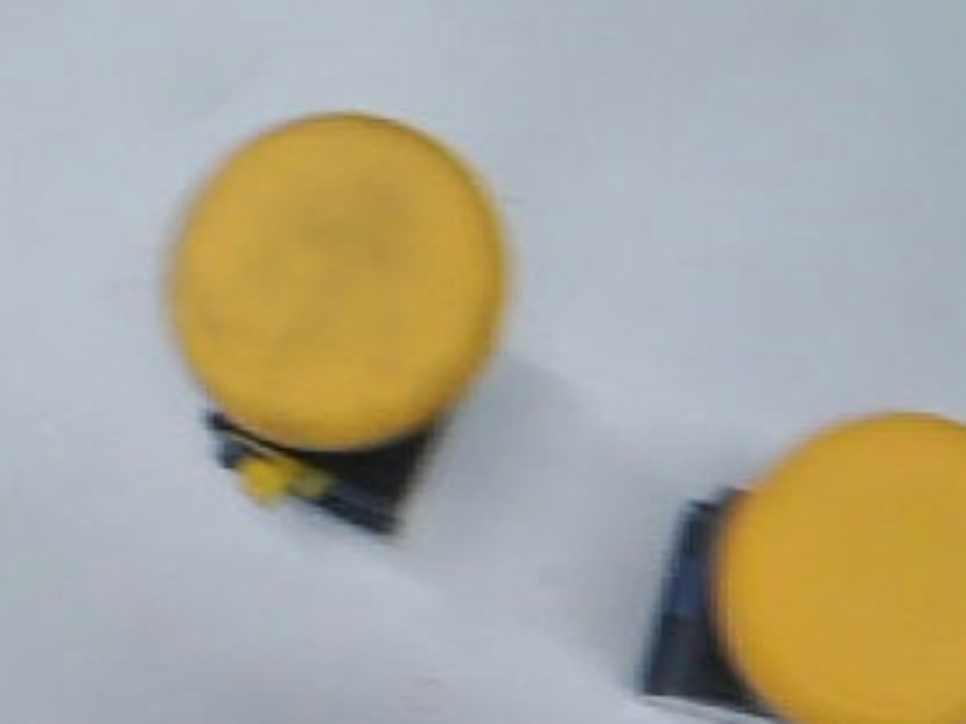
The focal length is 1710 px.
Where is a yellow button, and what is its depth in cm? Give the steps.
Position in the image: (337, 281)
Edges: (339, 117), (339, 449)
Span in the image = 449 - 117 = 332 px
Actual span ≈ 3.7 cm
Depth = focal length × actual span / span in the image = 1710 × 3.7 / 332 = 19.1 cm
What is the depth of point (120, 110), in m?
0.266
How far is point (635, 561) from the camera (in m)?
0.261
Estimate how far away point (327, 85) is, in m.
0.268
